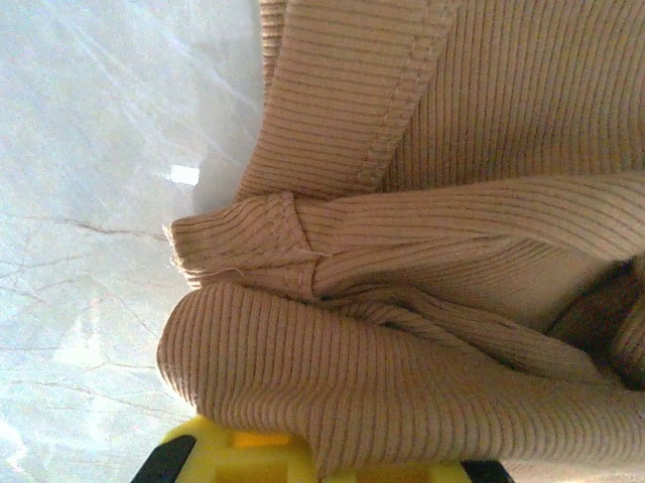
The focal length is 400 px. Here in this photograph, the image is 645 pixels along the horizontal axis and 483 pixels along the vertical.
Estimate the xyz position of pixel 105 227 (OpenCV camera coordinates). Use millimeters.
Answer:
(-49, -3, 91)

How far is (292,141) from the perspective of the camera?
7.1 centimetres

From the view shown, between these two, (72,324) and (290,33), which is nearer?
(290,33)

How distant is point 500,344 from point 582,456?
23 mm

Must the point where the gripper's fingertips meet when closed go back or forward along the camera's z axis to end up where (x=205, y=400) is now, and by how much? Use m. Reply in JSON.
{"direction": "back", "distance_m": 0.025}

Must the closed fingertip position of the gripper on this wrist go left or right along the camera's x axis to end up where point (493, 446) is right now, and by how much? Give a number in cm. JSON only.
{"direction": "right", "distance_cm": 2.5}

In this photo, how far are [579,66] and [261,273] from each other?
6.8 cm

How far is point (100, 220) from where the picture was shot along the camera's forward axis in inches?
3.53

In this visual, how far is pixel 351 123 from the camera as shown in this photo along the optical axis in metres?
0.069

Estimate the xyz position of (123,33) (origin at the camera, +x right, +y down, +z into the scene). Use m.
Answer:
(-0.033, -0.036, 0.067)

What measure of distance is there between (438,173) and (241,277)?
4.4 cm

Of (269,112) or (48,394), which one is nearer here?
(269,112)

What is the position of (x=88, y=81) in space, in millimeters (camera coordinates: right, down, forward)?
(-42, -29, 71)

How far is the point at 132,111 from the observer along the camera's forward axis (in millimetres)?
75

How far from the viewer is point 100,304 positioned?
106 mm

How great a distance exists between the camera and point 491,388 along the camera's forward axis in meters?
0.066

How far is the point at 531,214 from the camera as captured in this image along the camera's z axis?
66 millimetres

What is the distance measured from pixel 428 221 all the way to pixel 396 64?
0.089 ft

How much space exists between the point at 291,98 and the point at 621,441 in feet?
0.259

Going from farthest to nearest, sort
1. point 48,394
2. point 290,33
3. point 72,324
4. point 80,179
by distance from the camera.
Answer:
1. point 48,394
2. point 72,324
3. point 80,179
4. point 290,33

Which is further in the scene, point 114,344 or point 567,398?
point 114,344

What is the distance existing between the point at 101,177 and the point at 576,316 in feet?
0.350

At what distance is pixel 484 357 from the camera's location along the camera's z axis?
0.256 ft

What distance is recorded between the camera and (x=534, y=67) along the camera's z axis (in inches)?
2.63

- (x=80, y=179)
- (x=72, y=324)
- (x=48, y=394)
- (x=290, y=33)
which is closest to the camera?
(x=290, y=33)

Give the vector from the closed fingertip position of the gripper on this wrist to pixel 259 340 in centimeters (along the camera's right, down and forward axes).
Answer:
(-1.1, -1.8, -2.1)

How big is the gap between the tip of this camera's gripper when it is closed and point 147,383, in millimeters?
67
